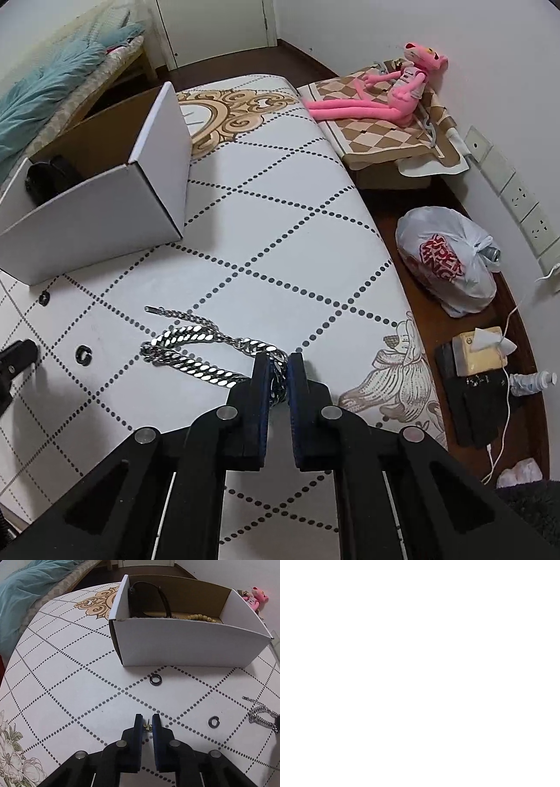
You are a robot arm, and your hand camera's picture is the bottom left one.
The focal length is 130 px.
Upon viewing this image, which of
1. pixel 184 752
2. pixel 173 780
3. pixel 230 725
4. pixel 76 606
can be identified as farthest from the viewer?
pixel 76 606

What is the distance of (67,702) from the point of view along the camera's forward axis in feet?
0.453

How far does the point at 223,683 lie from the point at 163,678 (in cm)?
7.9

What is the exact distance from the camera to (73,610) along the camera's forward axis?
9.36 inches

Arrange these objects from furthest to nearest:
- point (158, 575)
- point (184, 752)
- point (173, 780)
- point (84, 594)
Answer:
point (84, 594)
point (158, 575)
point (173, 780)
point (184, 752)

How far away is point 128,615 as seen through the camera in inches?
6.41

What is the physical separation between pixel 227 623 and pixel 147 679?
17.9cm

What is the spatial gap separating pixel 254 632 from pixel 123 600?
0.466ft

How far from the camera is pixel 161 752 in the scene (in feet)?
0.221

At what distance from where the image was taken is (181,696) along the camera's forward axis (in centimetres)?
13.8

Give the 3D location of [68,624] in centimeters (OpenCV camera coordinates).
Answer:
(-13.5, -9.4, 21.2)

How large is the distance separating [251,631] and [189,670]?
89 mm

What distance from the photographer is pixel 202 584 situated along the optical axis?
15.7 cm

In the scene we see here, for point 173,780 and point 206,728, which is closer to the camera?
point 173,780

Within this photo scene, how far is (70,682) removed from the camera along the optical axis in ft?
0.495

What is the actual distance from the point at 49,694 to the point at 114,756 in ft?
0.444

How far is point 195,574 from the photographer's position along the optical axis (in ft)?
4.007

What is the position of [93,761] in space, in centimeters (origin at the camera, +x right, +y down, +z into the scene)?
(-2.8, 5.0, 6.0)

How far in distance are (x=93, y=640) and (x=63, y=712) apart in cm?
10.8

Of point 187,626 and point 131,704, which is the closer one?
point 187,626

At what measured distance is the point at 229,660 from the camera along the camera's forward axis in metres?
0.141

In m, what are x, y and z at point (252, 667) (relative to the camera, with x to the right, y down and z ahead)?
(0.178, -0.014, 0.155)
